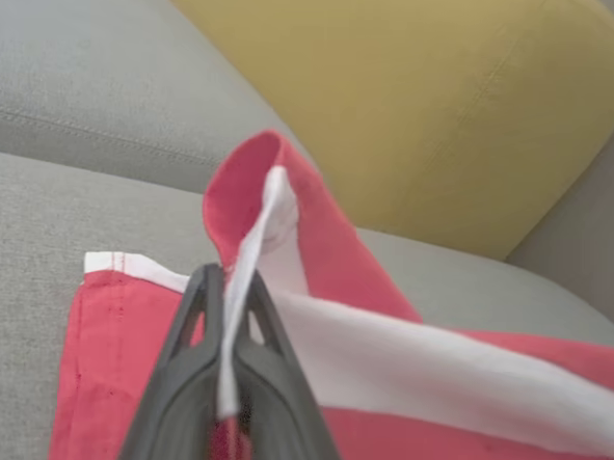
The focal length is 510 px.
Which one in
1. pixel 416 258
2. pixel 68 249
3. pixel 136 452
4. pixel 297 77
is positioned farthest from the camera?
pixel 297 77

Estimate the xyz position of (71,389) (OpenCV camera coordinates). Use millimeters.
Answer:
(-84, 57, 170)

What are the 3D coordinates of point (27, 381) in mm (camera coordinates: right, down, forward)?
(-99, 55, 167)

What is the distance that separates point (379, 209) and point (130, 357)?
1.787 feet

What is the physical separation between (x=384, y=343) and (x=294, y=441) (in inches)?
2.78

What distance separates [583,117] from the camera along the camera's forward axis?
0.71m

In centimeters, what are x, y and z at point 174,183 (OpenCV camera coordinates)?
(-14.0, -5.0, 52.4)

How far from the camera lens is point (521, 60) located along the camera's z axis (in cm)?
62.2

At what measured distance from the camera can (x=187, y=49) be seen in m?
0.79

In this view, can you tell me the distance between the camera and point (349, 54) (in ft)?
2.55

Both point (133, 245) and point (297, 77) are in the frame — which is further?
point (297, 77)

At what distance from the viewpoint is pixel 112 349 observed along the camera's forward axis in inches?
7.50

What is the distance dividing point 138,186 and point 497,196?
1.740 feet

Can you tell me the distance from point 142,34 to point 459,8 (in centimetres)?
42.0

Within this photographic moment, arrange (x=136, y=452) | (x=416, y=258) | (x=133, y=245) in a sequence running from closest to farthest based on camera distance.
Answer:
1. (x=136, y=452)
2. (x=133, y=245)
3. (x=416, y=258)

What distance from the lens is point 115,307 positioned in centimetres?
20.8

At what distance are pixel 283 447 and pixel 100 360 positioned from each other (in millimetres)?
140

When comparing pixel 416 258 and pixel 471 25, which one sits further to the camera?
pixel 471 25

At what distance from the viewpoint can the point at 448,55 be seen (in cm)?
64.9

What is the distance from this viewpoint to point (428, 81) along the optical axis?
663 mm

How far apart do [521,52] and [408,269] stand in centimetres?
33.6

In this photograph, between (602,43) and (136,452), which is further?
(602,43)

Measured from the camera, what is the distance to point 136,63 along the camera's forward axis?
23.22 inches
